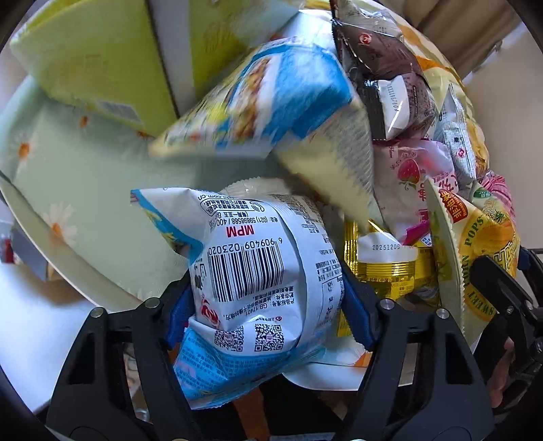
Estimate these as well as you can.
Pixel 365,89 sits 13.3 cm from the camera.
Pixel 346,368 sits 12.9 cm from the camera.
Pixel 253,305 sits 7.3 cm from the camera.
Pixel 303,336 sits 7.5 cm from the camera.
